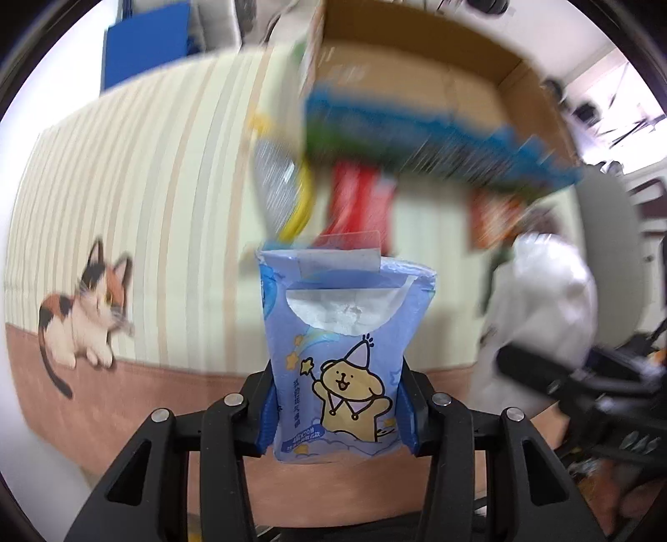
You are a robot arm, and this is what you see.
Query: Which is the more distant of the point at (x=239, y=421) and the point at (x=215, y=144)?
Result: point at (x=215, y=144)
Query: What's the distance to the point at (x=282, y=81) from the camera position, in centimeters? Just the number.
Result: 28.9
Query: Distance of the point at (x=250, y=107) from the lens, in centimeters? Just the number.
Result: 28.1
